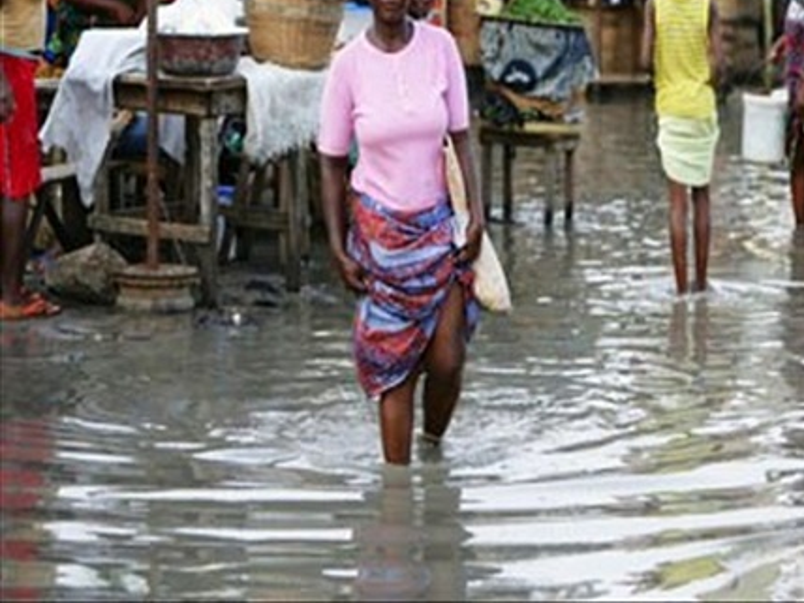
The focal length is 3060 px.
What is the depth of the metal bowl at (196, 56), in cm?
1256.6
